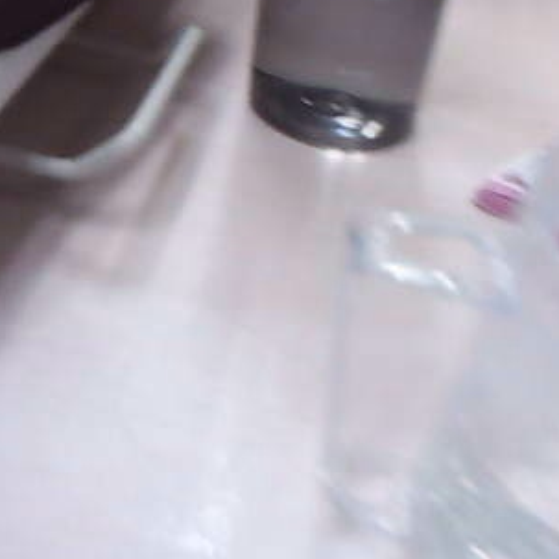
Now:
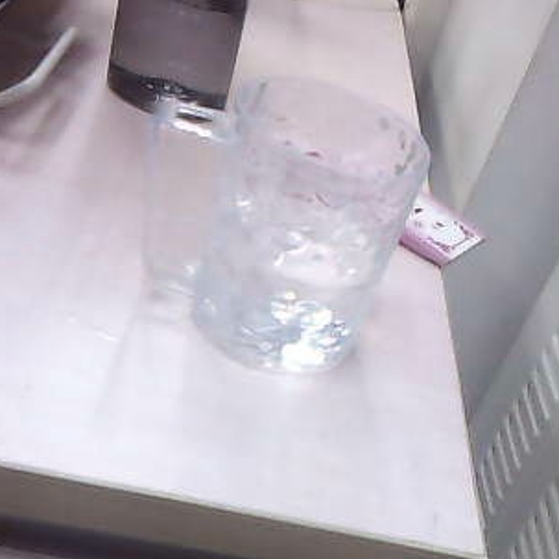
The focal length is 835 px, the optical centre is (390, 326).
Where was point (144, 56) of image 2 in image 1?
[302, 56]
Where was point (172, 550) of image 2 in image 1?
out of view
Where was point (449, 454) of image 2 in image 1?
out of view
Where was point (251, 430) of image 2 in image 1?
out of view
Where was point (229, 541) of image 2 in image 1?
out of view
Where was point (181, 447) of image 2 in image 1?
out of view
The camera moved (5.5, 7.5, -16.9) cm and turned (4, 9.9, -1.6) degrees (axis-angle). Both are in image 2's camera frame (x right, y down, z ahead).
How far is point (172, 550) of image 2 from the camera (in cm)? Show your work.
Same point in image 1: out of view, so can't triangulate
Depth by eye ≈ 31.2 cm
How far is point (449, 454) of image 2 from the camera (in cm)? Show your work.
Same point in image 1: out of view, so can't triangulate
Depth by eye ≈ 34.3 cm
